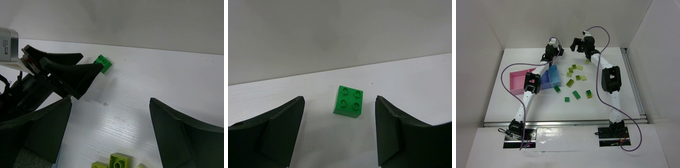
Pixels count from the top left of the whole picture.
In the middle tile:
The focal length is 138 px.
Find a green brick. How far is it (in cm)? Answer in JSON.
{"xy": [348, 101], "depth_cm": 16.3}
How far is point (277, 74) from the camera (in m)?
0.18
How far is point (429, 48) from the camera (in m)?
0.24
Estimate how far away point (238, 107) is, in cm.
15.3
